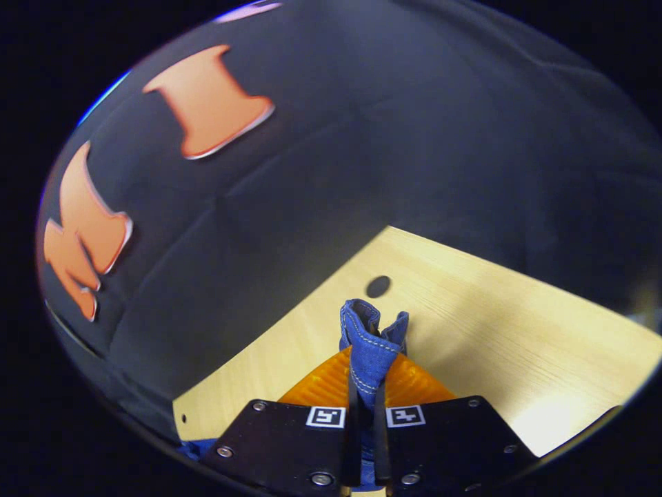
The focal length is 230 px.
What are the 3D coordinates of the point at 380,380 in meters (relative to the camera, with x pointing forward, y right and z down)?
(0.089, 0.022, 0.074)

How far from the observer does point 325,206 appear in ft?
1.404

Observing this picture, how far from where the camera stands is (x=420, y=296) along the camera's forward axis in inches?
13.02

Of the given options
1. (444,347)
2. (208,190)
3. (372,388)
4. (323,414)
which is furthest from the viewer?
(208,190)

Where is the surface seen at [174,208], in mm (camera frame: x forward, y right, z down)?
(324, -290, -84)

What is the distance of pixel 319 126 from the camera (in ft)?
1.139

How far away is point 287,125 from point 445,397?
43.4cm

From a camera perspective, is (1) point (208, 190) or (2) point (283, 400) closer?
(2) point (283, 400)

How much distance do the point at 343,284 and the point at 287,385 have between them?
275 millimetres

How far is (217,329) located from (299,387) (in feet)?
1.676

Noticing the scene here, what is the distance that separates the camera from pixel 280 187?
37.8cm

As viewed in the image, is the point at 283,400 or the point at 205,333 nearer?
the point at 283,400

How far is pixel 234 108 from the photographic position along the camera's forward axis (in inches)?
10.63

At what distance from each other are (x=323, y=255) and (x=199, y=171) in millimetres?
322

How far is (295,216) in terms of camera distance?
41.7 centimetres

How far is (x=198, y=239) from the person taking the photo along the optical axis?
37.4 centimetres

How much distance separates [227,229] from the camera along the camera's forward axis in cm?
38.4
